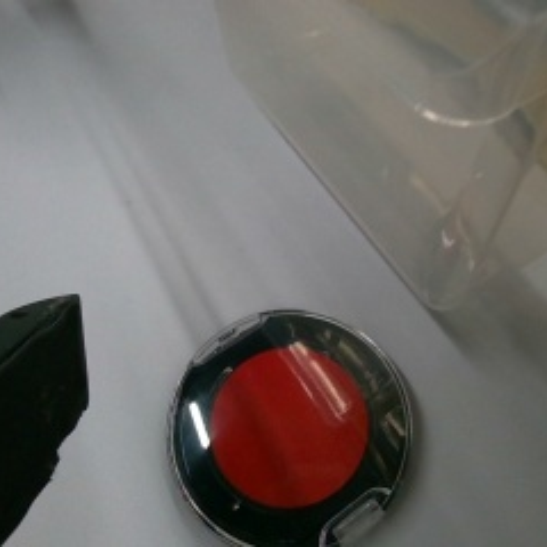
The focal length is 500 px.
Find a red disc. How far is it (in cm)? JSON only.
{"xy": [290, 415], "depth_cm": 12.7}
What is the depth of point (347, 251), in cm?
15.9
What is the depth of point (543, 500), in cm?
12.0
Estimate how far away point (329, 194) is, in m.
0.171
